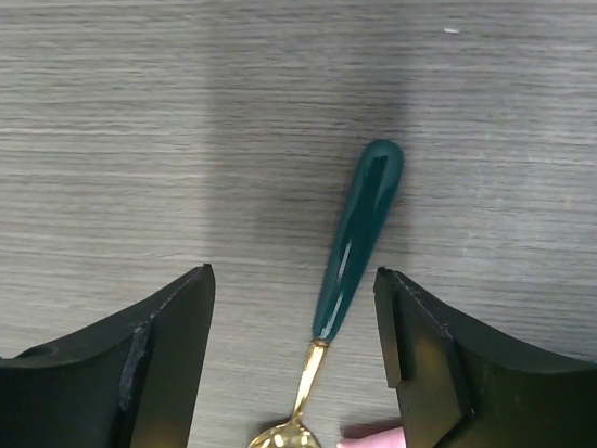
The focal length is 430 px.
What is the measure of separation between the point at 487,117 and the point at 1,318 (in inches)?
9.26

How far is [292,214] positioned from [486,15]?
0.09 m

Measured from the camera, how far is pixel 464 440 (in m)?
0.07

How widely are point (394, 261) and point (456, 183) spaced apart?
0.124ft

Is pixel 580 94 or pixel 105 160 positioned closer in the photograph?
pixel 580 94

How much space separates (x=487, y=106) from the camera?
143 millimetres

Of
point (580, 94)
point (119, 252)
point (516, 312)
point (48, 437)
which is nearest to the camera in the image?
point (48, 437)

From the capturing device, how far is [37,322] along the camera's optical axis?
0.20 meters

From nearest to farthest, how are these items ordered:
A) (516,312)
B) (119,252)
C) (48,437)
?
1. (48,437)
2. (516,312)
3. (119,252)

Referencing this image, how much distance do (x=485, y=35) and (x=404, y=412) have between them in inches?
4.73

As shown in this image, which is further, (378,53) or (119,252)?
(119,252)

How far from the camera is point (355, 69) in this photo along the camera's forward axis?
146 mm

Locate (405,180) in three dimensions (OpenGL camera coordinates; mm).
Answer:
(39, 16, -156)

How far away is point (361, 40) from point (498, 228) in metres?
0.08

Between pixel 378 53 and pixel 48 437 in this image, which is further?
pixel 378 53

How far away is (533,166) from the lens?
147mm

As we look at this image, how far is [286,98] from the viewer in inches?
6.03

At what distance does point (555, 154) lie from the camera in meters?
0.14

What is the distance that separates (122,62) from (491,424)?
0.532 feet

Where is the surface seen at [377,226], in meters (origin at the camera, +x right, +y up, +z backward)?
(0.028, -0.001, -0.154)

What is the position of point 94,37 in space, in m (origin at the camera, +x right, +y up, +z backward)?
(-0.075, 0.069, -0.157)

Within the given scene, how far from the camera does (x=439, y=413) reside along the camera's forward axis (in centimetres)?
8.7

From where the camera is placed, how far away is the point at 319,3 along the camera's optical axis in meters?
0.14
